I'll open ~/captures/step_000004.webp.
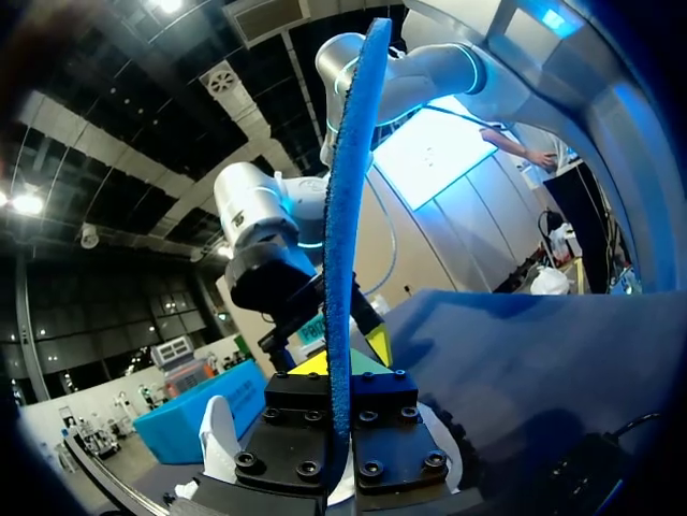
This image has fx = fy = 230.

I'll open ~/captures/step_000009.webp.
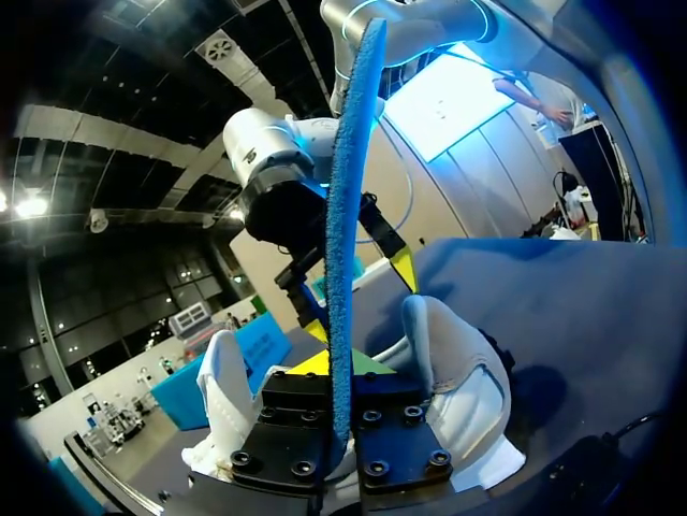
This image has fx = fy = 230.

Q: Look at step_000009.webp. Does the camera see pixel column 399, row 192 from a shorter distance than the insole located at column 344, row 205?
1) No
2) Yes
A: 1) No
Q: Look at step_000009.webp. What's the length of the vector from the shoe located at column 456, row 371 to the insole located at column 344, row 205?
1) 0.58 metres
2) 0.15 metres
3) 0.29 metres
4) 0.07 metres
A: 4) 0.07 metres
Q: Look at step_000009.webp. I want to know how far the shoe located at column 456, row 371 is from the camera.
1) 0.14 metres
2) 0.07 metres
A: 2) 0.07 metres
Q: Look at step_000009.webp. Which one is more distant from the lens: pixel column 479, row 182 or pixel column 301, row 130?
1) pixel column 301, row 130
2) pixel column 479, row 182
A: 2) pixel column 479, row 182
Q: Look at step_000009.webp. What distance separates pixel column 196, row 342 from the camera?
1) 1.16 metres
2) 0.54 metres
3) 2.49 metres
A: 3) 2.49 metres
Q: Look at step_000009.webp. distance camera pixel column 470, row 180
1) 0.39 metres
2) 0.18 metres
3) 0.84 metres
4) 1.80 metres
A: 4) 1.80 metres
